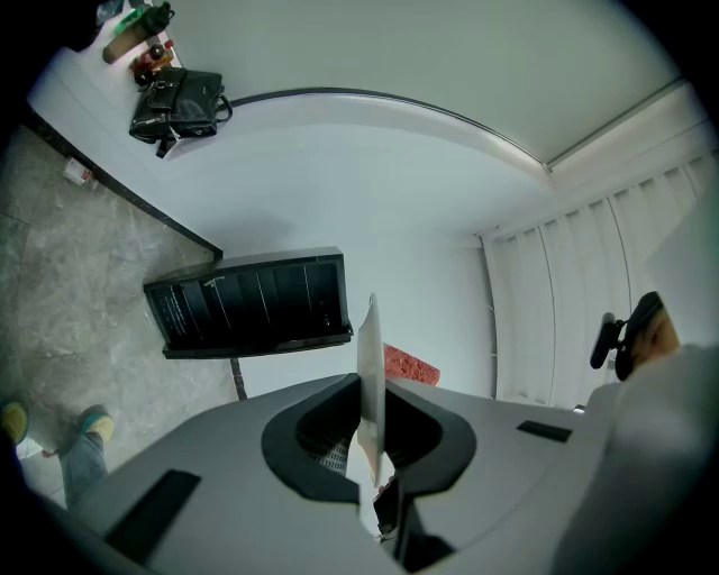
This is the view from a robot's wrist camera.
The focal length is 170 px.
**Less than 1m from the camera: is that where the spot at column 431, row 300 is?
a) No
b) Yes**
a

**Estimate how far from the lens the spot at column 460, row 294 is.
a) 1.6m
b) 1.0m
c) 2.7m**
a

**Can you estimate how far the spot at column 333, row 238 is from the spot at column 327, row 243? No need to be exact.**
0.1m.

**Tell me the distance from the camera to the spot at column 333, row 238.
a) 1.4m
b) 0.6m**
a

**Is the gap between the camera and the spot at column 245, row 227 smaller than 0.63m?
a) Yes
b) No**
b

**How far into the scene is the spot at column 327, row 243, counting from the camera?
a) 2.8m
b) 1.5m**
b

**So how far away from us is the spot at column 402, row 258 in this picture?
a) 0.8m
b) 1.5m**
b

